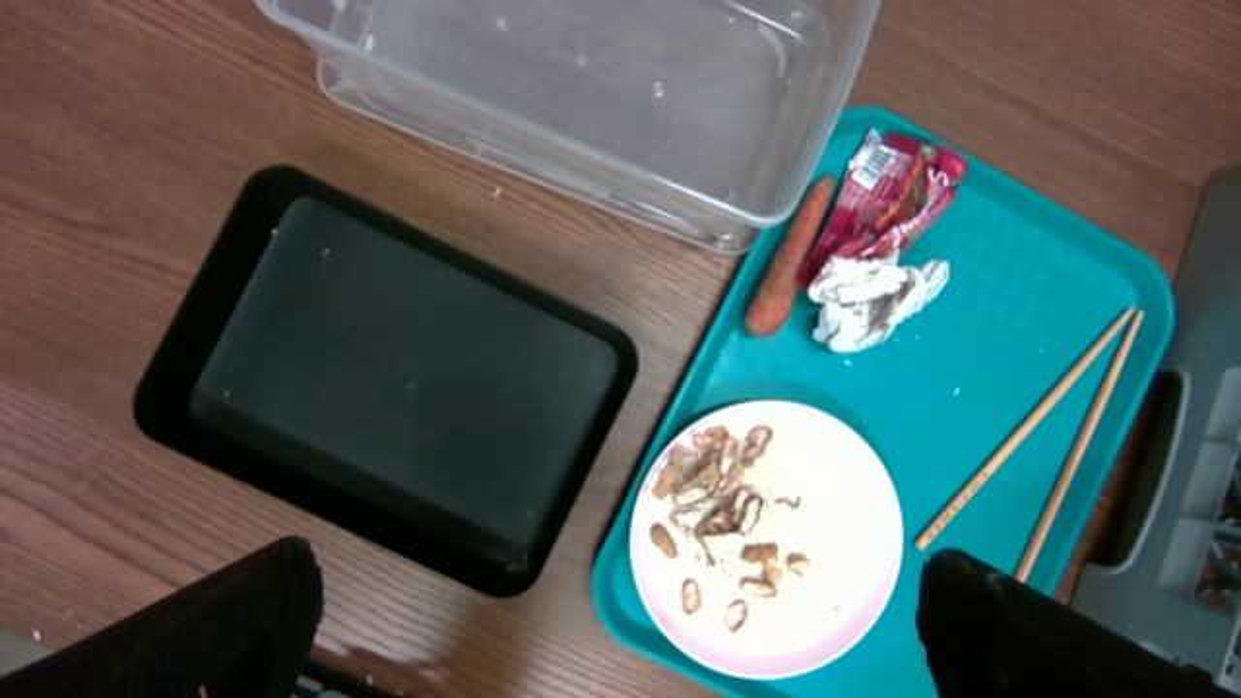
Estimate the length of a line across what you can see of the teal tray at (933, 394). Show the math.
True size: about 30.4 cm
Edges: (699, 351), (1075, 539)
Size in pixels = sqrt((1075 - 699)^2 + (539 - 351)^2) = 420 px
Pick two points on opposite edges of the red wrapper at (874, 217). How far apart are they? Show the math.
True size: about 5.9 cm
Edges: (838, 200), (917, 237)
Size in pixels = sqrt((917 - 838)^2 + (237 - 200)^2) = 87 px
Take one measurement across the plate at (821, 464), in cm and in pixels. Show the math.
True size: about 18.5 cm
Edges: (631, 539), (902, 539)
Size in pixels = 902 - 631 = 271 px
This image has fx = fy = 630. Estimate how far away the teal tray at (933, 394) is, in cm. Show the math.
Distance = focal length * true size / size in pixels = 630 * 30.4 / 420 = 45.6 cm
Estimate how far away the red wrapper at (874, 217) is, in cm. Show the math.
Distance = focal length * true size / size in pixels = 630 * 5.9 / 87 = 42.7 cm
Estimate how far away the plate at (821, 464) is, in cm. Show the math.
Distance = focal length * true size / size in pixels = 630 * 18.5 / 271 = 43.0 cm
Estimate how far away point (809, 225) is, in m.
0.431
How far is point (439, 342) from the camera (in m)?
0.425
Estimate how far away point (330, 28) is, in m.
0.401
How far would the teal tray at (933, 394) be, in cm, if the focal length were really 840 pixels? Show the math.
Distance = focal length * true size / size in pixels = 840 * 30.4 / 420 = 60.8 cm
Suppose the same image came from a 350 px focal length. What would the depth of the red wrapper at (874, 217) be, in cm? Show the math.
Distance = focal length * true size / size in pixels = 350 * 5.9 / 87 = 23.7 cm
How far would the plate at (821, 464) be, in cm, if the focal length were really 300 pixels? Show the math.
Distance = focal length * true size / size in pixels = 300 * 18.5 / 271 = 20.5 cm
